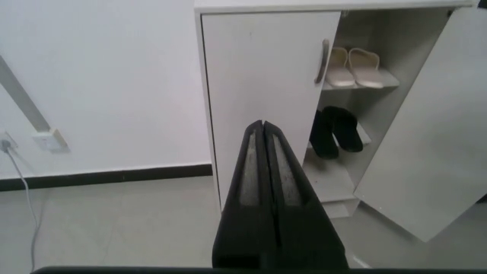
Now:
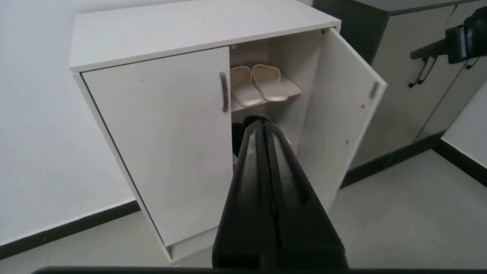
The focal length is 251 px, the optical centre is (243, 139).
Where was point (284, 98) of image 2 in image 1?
[380, 86]
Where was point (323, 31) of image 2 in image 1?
[450, 12]
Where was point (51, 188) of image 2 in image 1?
[137, 134]
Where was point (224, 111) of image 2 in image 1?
[317, 83]
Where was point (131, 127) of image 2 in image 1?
[228, 79]
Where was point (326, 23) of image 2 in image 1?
[460, 0]
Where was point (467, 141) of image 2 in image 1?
out of view
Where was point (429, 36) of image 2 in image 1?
out of view
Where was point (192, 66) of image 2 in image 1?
[300, 27]
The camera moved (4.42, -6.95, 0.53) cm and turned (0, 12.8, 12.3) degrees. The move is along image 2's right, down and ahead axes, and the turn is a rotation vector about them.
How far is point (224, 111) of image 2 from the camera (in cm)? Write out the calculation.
Match in image 1: (317, 83)
Lens distortion: small
With the camera's turn undone = (317, 83) rotated by (0, -12.8, -12.3) degrees = (246, 77)
Parallax in y = 77 - 111 = -34 px
Pixels from centre = 77 - 139 = -62 px
Depth = (focal length * move down - pixels from centre * move ahead) / parallax = (251 * (-6.95) - (-62) * 0.53) / (-34) = (-1744.45 - (-32.86)) / (-34) = -1711.59 / (-34) = 50.3 cm
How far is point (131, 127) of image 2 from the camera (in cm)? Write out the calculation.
Match in image 1: (228, 79)
Lens distortion: small
With the camera's turn undone = (228, 79) rotated by (0, -12.8, -12.3) degrees = (157, 87)
Parallax in y = 87 - 127 = -40 px
Pixels from centre = 87 - 139 = -52 px
Depth = (focal length * move down - pixels from centre * move ahead) / parallax = (251 * (-6.95) - (-52) * 0.53) / (-40) = (-1744.45 - (-27.56)) / (-40) = -1716.89 / (-40) = 42.9 cm
